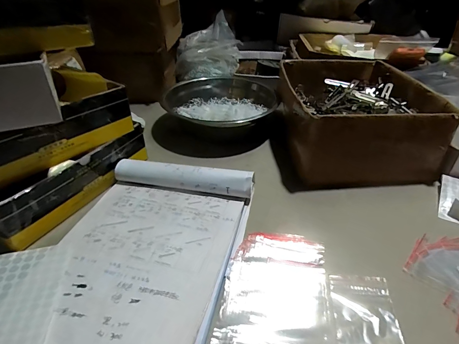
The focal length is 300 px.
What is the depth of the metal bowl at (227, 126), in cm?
66.0
